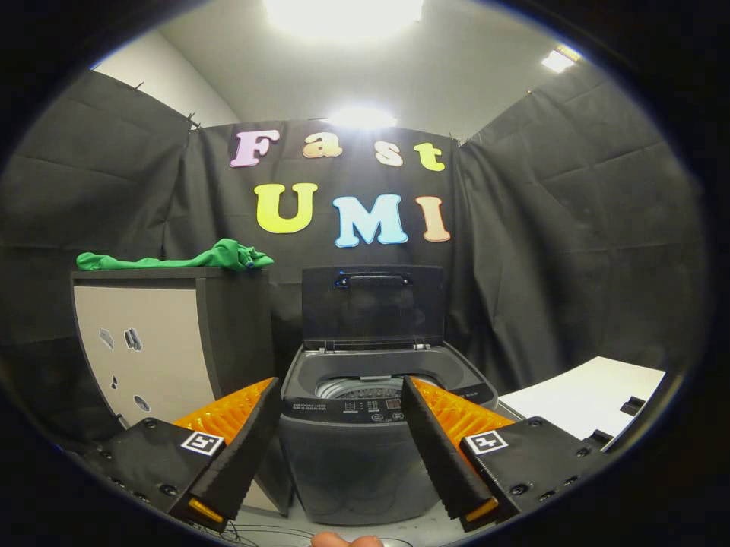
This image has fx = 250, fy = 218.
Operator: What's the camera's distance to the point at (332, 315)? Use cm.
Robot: about 60.3 centimetres
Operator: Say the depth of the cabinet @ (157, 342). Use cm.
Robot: about 27.2 centimetres
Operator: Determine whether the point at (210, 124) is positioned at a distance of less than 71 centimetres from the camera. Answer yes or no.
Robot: no
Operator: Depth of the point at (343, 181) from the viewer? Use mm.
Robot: about 1268 millimetres
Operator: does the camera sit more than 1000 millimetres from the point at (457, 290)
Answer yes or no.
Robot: yes
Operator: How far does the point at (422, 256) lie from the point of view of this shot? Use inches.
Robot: about 50.1 inches
